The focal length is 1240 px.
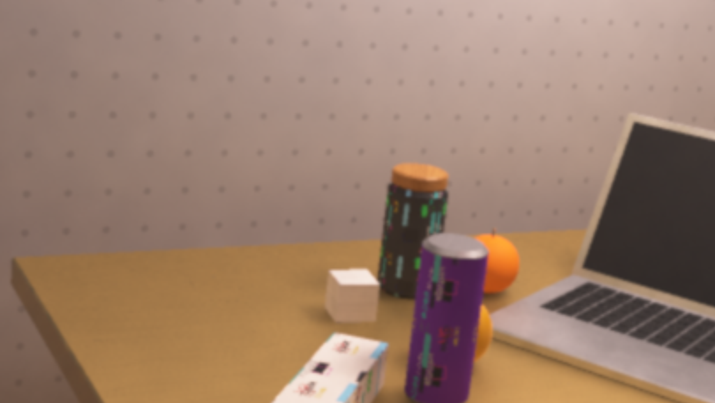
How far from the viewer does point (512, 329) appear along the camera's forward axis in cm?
114.6

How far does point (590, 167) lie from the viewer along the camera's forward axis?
5.360 ft

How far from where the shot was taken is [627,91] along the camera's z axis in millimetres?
1624

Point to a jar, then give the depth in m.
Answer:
[410,225], 1.206 m

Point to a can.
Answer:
(445,320)

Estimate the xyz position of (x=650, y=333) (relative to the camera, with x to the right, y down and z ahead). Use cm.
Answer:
(28.0, 12.6, 117.0)

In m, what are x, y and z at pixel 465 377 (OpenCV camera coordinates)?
(0.086, 0.140, 0.989)

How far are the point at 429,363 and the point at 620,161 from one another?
0.456 metres

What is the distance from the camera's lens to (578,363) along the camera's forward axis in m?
1.100

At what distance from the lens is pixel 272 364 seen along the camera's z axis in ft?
3.434

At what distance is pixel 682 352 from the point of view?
1.132 m

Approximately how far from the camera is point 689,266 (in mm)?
1262

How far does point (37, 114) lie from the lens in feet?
4.258

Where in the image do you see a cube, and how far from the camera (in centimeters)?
(352,296), 114.7 centimeters
